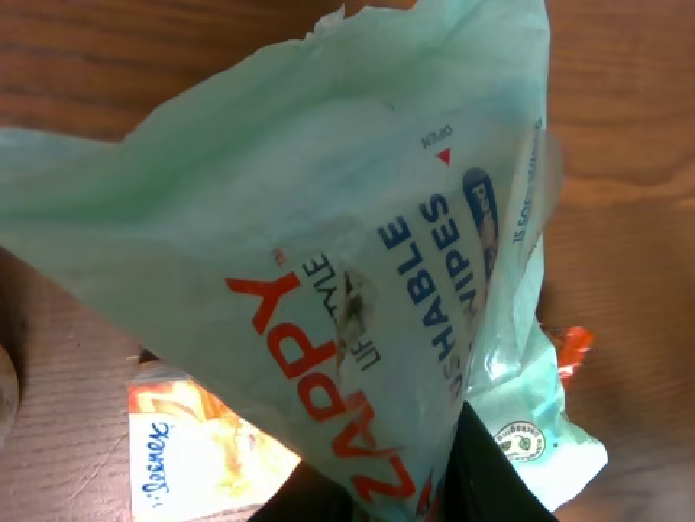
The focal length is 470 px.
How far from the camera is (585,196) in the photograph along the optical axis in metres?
0.247

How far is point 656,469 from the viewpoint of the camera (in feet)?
0.891

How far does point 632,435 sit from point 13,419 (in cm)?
30.3

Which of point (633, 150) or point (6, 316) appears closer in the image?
point (6, 316)

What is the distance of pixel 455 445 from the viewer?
7.3cm

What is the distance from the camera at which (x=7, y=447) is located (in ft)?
0.593

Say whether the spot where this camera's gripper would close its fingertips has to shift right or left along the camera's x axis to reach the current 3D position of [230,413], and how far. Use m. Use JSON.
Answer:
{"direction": "left", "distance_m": 0.050}

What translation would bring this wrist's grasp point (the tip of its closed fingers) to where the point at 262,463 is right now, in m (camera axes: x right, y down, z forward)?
(-0.040, 0.041, 0.083)

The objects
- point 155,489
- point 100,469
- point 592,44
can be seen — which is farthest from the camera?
point 592,44

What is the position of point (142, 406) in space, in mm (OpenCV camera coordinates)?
(-68, 49, 165)

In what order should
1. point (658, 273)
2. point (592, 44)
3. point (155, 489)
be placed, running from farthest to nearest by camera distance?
point (658, 273)
point (592, 44)
point (155, 489)

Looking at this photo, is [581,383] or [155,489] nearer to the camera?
[155,489]

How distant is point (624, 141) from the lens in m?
0.254

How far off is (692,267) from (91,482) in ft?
1.100

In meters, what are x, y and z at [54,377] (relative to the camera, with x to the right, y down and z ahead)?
(-0.107, 0.043, 0.183)

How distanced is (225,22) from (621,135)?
0.705 feet

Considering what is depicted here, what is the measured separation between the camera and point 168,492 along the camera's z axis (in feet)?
0.554

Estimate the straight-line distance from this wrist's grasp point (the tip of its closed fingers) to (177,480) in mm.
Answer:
109

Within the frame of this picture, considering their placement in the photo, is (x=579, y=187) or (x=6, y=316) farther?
(x=579, y=187)

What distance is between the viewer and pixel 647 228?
0.858 feet

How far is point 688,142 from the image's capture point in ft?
0.879

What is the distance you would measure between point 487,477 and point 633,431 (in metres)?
0.264

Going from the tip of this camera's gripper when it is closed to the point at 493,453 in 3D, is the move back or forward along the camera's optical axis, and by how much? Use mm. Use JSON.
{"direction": "back", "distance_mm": 26}

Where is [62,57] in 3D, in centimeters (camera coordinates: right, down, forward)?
(-10.1, -7.3, 17.8)

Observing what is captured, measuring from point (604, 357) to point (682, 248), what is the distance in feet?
0.291

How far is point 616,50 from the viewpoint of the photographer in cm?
24.9

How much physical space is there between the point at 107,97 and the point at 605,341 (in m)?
0.269
